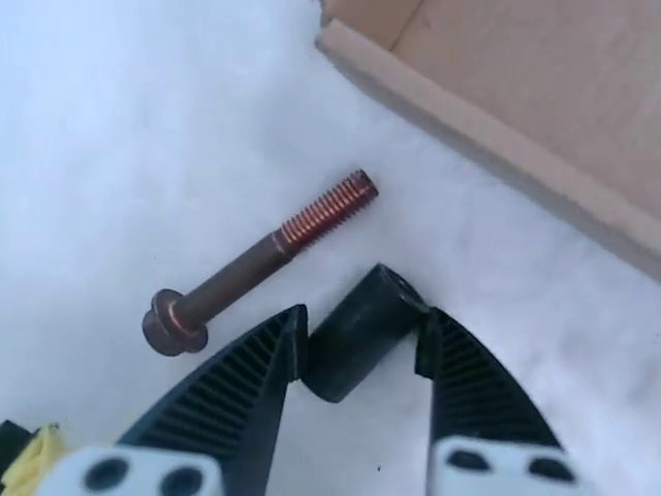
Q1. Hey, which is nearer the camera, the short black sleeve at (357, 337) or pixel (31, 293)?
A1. the short black sleeve at (357, 337)

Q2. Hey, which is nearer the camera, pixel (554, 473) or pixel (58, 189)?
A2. pixel (554, 473)

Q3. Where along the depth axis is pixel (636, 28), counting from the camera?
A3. roughly 11.5 cm

